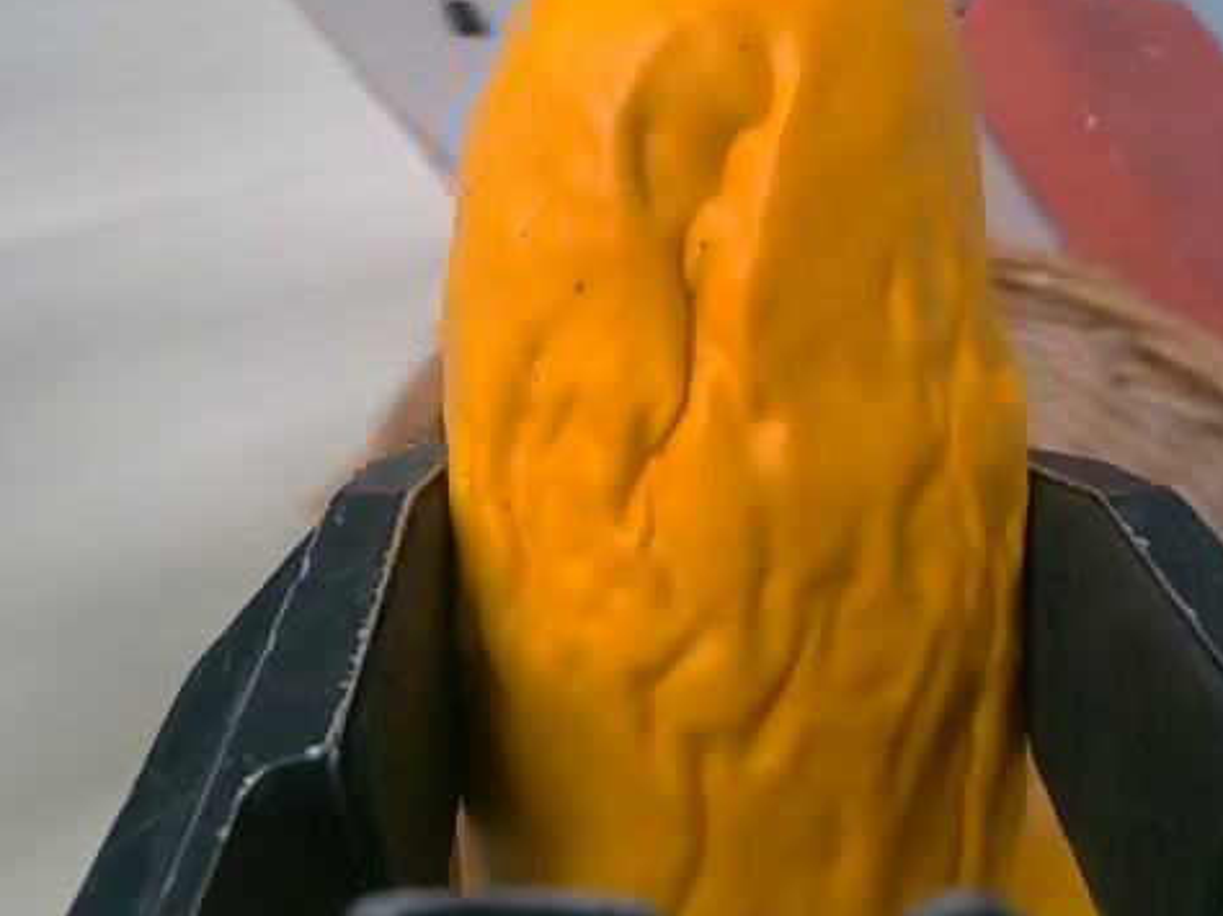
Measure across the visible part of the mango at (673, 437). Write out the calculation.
Actual size ≈ 4.6 cm
Opposite edges: (446, 470), (1021, 388)
Size in the image = √((1021 − 446)² + (470 − 388)²) = 581 px
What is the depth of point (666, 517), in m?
0.07
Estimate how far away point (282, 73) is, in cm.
39.6
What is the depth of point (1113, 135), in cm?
41.9
